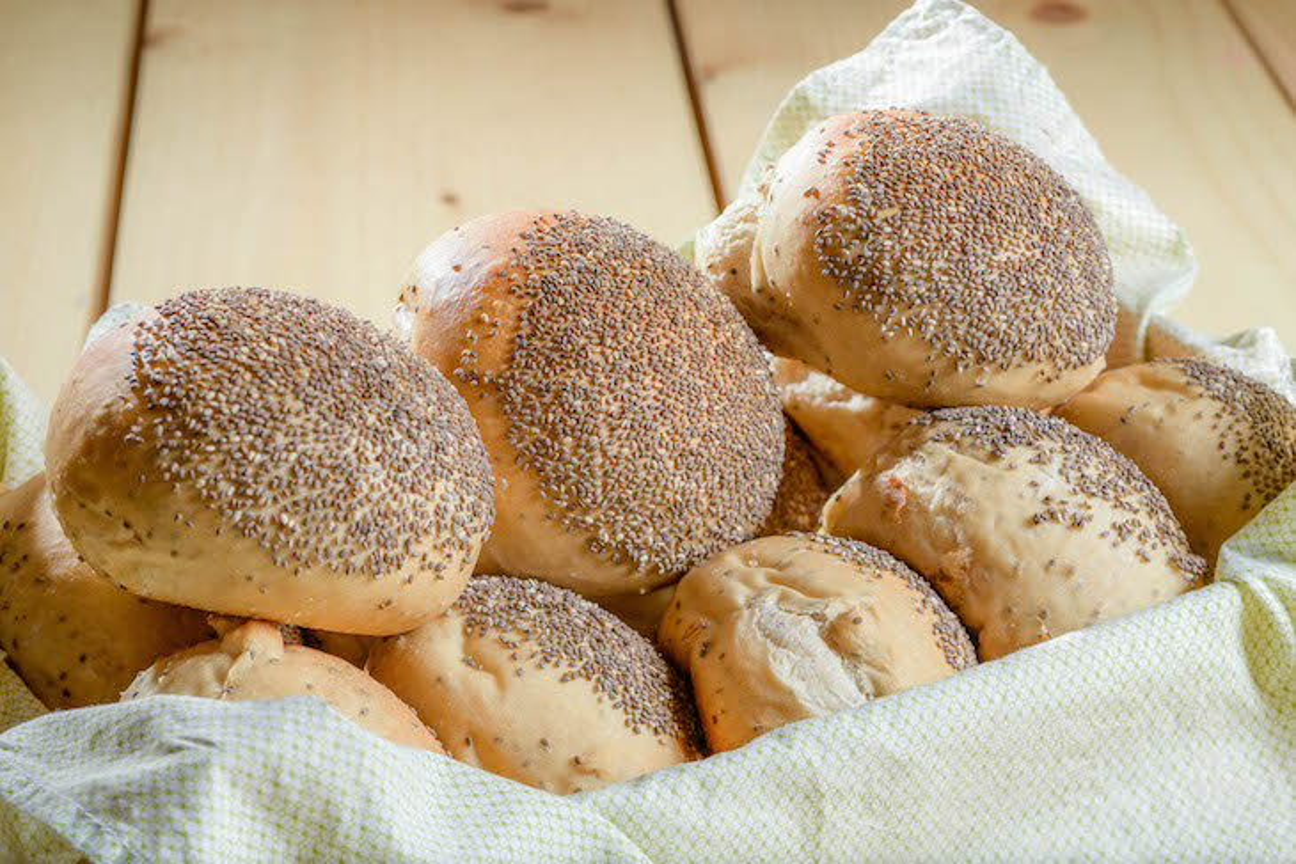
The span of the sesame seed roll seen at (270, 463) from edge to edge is 0.090 m.
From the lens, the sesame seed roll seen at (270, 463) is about 0.435 m away.
